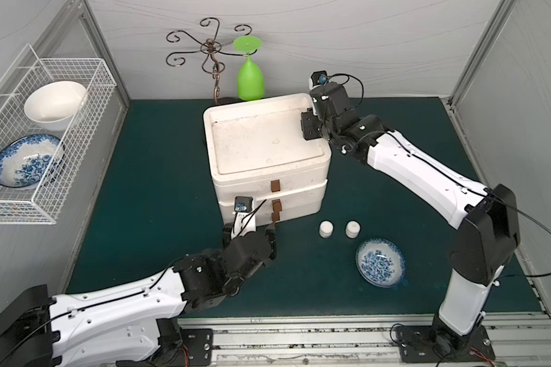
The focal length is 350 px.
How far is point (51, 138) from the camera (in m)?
0.661
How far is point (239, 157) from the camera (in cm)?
78.8
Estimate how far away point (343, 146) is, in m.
0.617
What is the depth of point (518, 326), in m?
0.791
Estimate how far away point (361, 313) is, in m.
0.797
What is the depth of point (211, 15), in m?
1.005
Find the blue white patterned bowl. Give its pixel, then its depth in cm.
(381, 264), 86.1 cm
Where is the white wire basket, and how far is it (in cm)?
(20, 158), 65.4 cm
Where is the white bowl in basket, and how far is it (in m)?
(51, 107), 0.742 m
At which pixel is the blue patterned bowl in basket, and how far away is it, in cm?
(21, 162), 65.5 cm
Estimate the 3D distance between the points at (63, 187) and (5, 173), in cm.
11.2
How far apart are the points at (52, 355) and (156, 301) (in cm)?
13.6
